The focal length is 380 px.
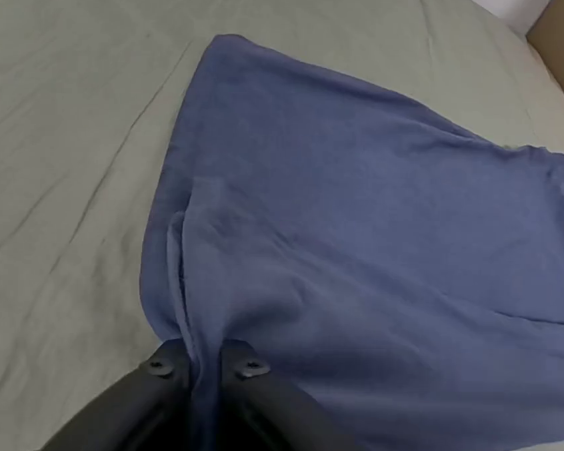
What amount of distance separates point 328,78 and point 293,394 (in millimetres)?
295

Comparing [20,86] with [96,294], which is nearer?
[96,294]

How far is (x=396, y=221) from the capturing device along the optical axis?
28.1cm

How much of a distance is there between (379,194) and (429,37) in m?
0.409

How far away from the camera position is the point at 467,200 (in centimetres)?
32.7

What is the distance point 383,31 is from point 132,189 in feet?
1.425

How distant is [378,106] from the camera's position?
33.5cm

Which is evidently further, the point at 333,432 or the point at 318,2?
the point at 318,2

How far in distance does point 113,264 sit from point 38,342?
0.060 m

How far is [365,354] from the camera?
0.207 meters

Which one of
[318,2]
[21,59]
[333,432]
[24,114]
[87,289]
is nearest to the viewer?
[333,432]

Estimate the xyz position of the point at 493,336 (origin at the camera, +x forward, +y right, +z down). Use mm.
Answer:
(260, 165, 87)

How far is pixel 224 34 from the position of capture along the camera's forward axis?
33.8 cm

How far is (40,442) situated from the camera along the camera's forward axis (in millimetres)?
135

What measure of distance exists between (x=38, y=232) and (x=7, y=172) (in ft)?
0.162

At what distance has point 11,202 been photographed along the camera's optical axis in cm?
18.2

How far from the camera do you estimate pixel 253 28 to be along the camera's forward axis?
360 millimetres

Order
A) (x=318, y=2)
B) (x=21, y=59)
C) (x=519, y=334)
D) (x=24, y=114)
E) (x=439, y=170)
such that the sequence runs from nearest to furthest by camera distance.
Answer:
(x=24, y=114), (x=21, y=59), (x=519, y=334), (x=439, y=170), (x=318, y=2)

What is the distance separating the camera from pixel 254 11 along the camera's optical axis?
0.383m

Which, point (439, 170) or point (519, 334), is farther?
point (439, 170)

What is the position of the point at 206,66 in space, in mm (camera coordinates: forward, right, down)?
(292, -61, -133)

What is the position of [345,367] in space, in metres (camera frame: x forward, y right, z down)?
(0.201, 0.037, 0.078)

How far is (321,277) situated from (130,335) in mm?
113
